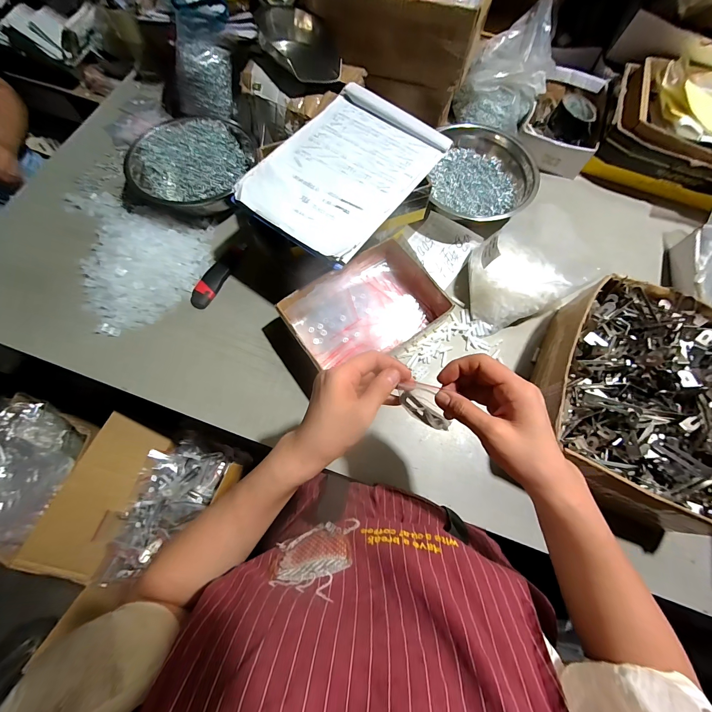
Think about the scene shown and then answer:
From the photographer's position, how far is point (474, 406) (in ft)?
0.951

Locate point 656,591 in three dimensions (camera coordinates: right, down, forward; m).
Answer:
(0.450, 0.353, 0.469)

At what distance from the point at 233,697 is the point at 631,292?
647 millimetres

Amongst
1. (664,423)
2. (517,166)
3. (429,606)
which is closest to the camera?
(429,606)

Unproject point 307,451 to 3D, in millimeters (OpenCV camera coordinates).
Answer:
(-45, 89, 292)

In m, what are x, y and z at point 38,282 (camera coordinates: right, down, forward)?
(-0.708, -0.165, 0.699)

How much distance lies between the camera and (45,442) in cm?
72.8

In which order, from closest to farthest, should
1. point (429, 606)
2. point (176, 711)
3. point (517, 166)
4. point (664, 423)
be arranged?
point (176, 711)
point (429, 606)
point (664, 423)
point (517, 166)

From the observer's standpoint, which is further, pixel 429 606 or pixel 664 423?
pixel 664 423

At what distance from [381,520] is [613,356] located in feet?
1.349

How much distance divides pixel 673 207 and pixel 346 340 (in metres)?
0.762

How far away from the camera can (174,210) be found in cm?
63.0

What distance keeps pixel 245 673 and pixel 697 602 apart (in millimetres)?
663

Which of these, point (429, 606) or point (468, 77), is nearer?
point (429, 606)

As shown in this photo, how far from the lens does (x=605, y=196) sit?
694mm

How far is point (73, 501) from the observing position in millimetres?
610

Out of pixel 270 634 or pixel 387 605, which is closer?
pixel 270 634

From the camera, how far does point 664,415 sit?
43.7 cm

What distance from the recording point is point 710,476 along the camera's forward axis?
16.02 inches

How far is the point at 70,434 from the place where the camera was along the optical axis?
0.759m

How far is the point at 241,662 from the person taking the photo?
0.607ft

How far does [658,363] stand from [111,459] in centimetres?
96.1

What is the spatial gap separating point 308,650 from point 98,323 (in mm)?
635
